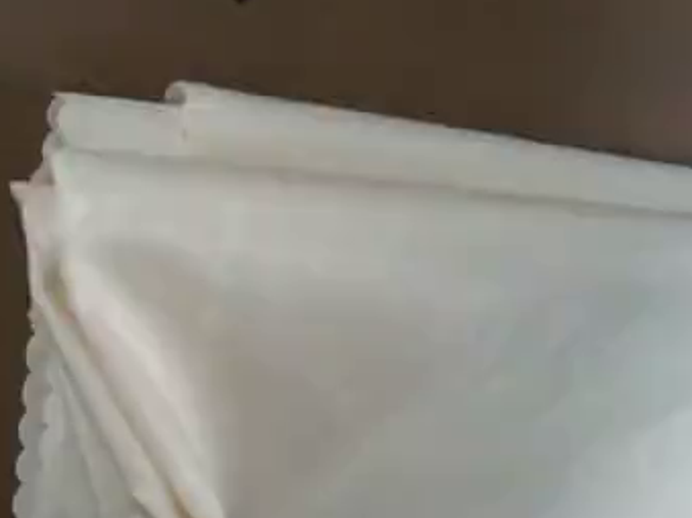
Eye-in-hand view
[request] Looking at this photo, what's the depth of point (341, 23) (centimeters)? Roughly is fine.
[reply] 16
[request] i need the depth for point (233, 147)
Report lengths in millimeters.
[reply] 152
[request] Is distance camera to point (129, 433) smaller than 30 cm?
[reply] Yes
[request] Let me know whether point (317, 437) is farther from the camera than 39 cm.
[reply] No
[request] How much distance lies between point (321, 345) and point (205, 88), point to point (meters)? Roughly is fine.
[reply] 0.06
